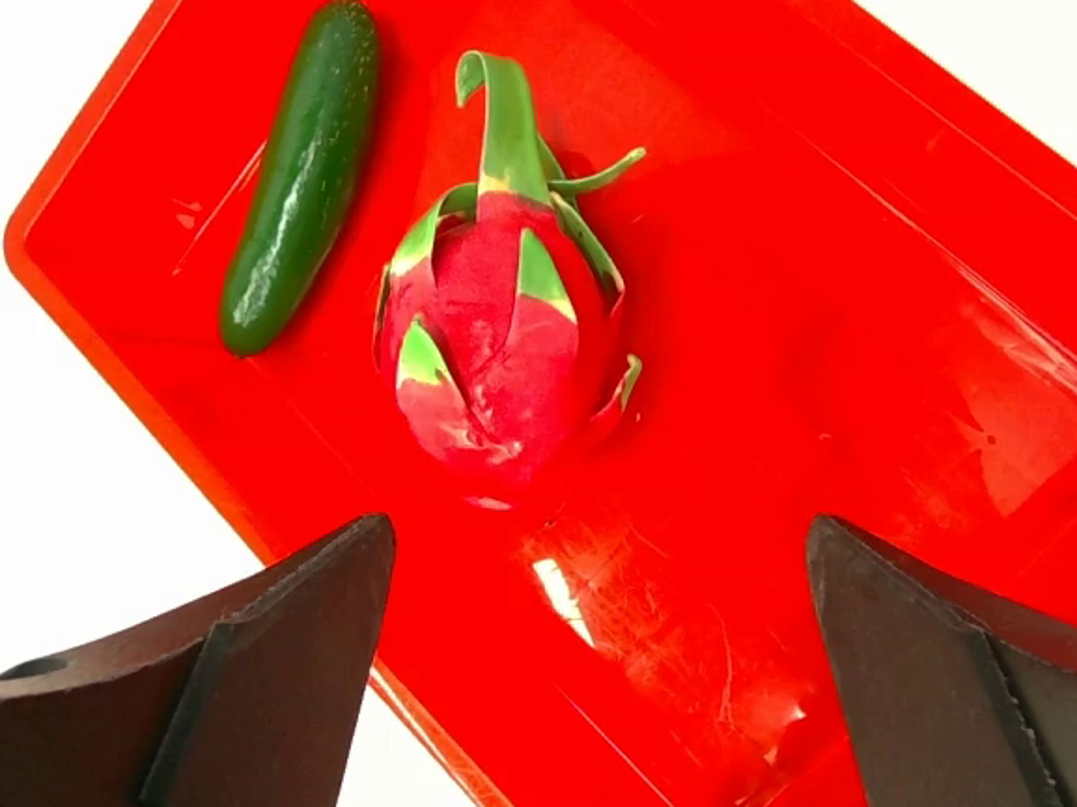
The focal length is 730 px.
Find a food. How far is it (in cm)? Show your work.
Pixel: (325, 113)
Opposite edges: (261, 167), (351, 194)
Size in the image = sqrt((351 - 261)^2 + (194 - 167)^2) = 94 px
Real size ≈ 4.0 cm
Depth = focal length * real size / size in the image = 730 * 4.0 / 94 = 31.1 cm
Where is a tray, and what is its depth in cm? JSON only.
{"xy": [902, 327], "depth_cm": 29.7}
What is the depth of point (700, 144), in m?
0.317
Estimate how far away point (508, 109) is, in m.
0.274
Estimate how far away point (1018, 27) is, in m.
0.287
